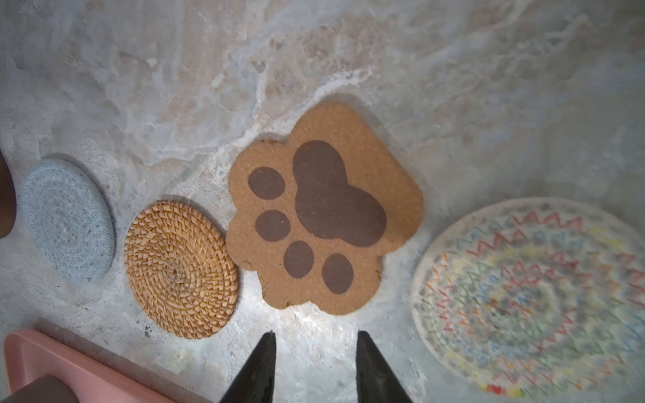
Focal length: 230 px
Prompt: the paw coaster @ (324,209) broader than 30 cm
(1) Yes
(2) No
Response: 2

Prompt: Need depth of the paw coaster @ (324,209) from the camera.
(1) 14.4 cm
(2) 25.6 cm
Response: 1

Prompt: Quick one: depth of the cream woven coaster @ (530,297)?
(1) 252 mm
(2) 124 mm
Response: 2

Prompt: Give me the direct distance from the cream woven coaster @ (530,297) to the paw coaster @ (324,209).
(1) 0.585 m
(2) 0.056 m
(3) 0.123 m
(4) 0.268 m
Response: 3

